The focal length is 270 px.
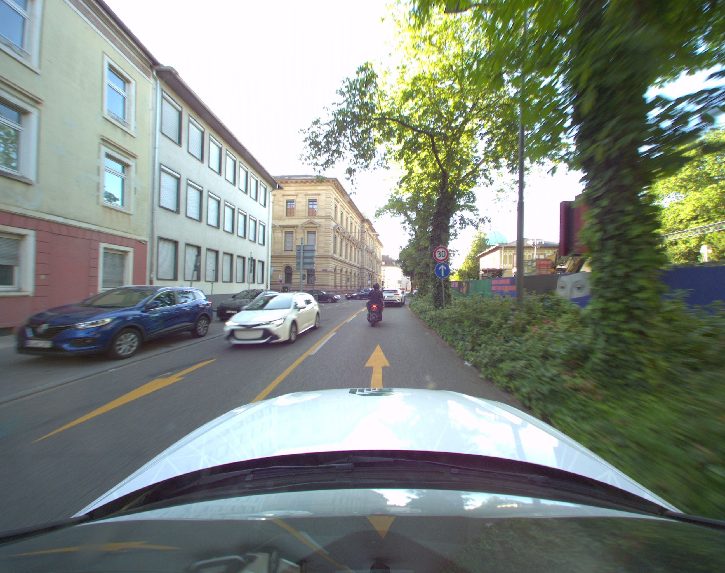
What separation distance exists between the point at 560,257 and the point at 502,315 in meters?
2.90

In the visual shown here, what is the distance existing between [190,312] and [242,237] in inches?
560

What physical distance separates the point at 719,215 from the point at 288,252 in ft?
165

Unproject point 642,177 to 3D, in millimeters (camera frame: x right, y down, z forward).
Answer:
(2994, -1148, 2948)

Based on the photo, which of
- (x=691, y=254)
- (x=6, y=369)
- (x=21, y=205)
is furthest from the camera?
(x=691, y=254)

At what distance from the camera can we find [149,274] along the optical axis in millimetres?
12327

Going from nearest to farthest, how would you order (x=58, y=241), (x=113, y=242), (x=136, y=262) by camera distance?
(x=58, y=241) → (x=113, y=242) → (x=136, y=262)

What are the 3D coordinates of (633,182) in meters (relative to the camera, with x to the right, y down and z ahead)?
(2.96, -1.13, 3.02)

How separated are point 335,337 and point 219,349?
10.3 ft

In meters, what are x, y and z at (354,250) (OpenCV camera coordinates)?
(-2.59, -6.69, 53.25)

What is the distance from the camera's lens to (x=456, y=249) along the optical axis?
12.4 meters

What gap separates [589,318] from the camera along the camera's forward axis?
10.7 feet

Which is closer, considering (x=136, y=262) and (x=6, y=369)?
(x=6, y=369)

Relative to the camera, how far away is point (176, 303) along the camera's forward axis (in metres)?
7.80

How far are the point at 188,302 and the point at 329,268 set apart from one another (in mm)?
29669

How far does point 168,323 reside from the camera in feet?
23.9

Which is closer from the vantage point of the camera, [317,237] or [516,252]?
[516,252]

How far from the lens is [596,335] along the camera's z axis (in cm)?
310

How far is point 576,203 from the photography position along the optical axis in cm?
331

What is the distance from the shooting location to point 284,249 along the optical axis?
38571 millimetres

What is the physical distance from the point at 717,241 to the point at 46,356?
47313 millimetres

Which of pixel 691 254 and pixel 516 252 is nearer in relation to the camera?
pixel 516 252

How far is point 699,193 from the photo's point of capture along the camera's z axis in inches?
1060
